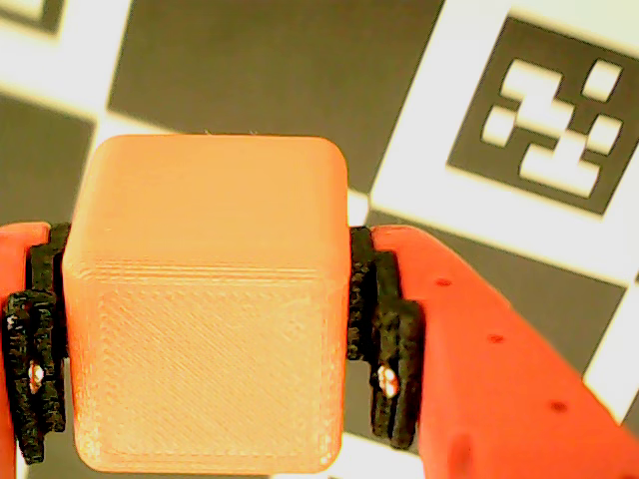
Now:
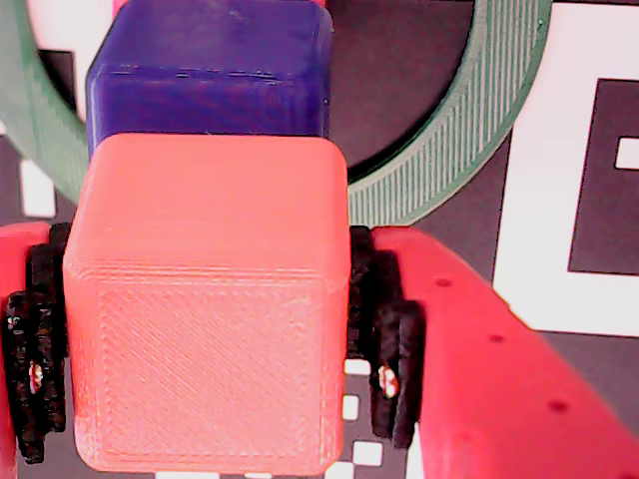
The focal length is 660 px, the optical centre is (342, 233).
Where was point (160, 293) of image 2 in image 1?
moved
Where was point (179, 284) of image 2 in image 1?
moved
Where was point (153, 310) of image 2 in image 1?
moved
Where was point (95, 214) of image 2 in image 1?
moved
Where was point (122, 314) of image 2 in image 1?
moved
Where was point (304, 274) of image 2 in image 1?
moved
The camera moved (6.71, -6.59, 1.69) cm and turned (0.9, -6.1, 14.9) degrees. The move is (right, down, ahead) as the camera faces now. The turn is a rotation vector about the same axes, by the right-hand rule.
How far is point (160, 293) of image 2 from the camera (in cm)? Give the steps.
Match in image 1: it moved, so can't triangulate
Depth: about 10.1 cm
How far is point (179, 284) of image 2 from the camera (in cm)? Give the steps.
Match in image 1: it moved, so can't triangulate
Depth: about 10.1 cm
